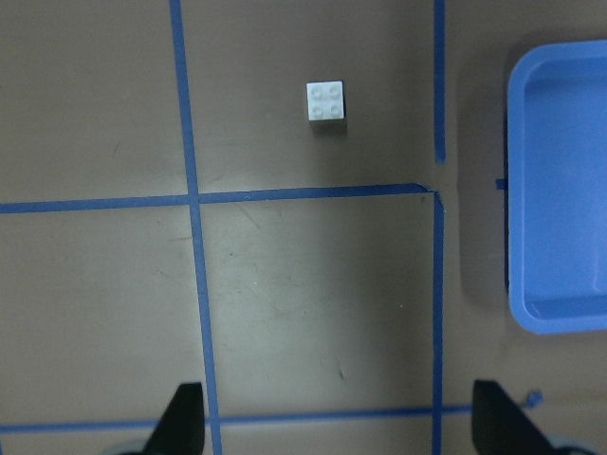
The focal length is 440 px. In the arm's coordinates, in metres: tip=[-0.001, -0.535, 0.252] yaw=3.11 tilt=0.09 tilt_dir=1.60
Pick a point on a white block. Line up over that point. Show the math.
White block: at (325, 95)
Spot straight below the gripper: (317, 236)
Gap right in the picture ≈ 0.008 m
Gap up in the picture ≈ 0.128 m
Picture right, in the arm's axes = (cos(yaw), sin(yaw)) = (cos(3.11), sin(3.11)) = (-1.000, 0.032)
Picture up, in the arm's axes = (-sin(yaw), cos(yaw)) = (-0.032, -1.000)
Move = gap right × picture right + gap up × picture up = 0.008 × (-1.000, 0.032) + 0.128 × (-0.032, -1.000) = (-0.012, -0.128) m
Goal = tip + move = (-0.001, -0.535) + (-0.012, -0.128) = (-0.013, -0.663) m
Length of the move = √((-0.012)² + (-0.128)²) = 0.129 m
Lined up before the move (within 0.02 m)? 0.129 ≥ 0.02, so no
